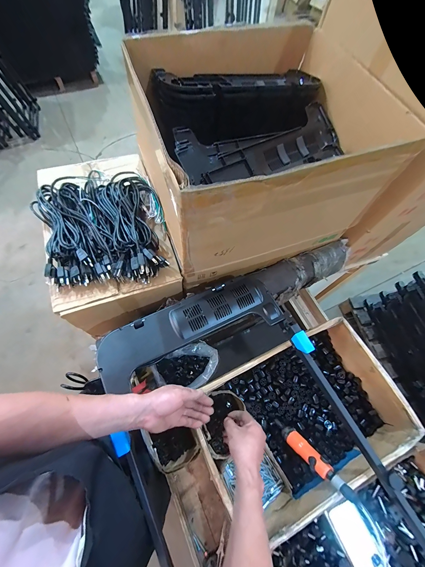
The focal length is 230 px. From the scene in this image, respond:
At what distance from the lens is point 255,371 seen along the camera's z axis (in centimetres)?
71.6

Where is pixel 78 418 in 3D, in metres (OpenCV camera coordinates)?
(-0.224, 0.228, 0.356)

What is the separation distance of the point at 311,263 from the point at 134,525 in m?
0.76

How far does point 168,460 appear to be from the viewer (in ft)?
2.03

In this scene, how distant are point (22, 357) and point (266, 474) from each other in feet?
4.97

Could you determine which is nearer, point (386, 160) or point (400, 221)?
point (386, 160)

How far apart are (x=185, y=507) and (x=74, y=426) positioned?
1.626ft

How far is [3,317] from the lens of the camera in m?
1.44

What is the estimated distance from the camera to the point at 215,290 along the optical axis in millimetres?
625

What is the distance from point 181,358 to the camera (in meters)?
0.65

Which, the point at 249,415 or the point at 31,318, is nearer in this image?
the point at 249,415

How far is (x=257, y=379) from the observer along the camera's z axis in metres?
0.71

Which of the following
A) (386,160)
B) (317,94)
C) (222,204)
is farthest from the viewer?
(317,94)

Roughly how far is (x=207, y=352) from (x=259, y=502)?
1.065 ft

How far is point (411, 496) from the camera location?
625mm

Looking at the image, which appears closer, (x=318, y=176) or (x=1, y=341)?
(x=318, y=176)

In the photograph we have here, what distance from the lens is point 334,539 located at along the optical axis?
0.53 m

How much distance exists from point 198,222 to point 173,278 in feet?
0.71

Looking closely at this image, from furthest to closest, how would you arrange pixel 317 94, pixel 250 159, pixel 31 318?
pixel 31 318, pixel 317 94, pixel 250 159

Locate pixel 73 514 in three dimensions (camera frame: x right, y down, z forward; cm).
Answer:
(-17.4, 29.0, 25.6)

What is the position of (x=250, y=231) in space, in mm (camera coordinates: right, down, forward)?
(87, -116, 547)

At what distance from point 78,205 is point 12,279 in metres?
1.36

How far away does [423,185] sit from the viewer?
0.61 meters
